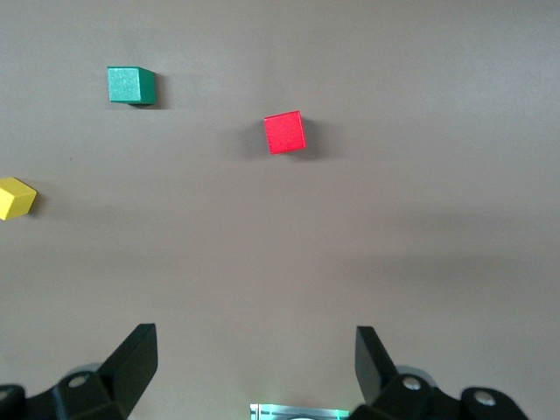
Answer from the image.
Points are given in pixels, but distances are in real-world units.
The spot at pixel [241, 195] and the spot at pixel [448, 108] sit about 35.3 centimetres from each other.
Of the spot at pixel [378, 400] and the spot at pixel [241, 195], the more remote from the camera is the spot at pixel [241, 195].
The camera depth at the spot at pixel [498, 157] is 52.5 centimetres.
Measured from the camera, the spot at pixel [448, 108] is 51.4 centimetres away.
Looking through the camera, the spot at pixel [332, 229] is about 57.1 centimetres away.
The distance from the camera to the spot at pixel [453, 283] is 57.8 centimetres.
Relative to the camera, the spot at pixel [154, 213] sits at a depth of 58.8 centimetres.
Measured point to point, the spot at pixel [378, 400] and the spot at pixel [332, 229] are 47.5 centimetres apart.
